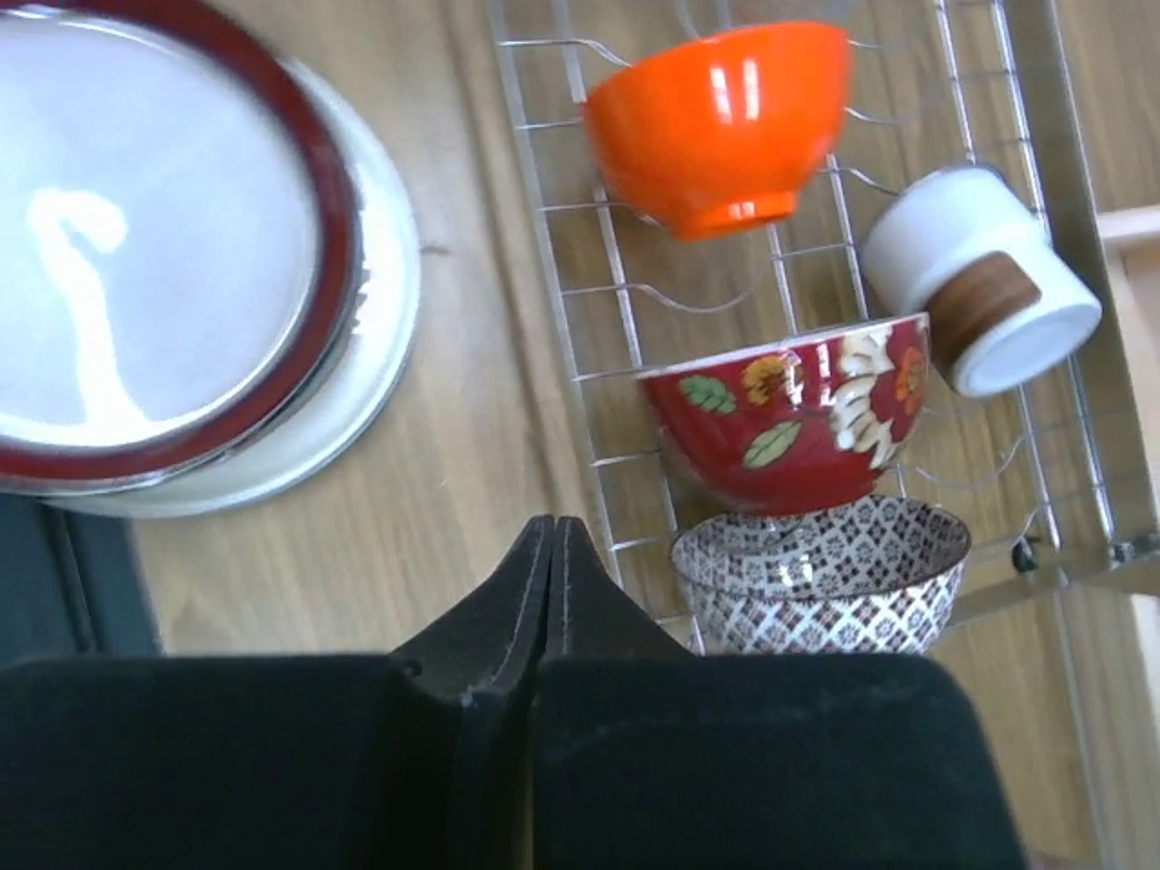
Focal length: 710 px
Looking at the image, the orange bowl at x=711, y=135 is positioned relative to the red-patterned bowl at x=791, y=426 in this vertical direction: up.
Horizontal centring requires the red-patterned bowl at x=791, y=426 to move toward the left.
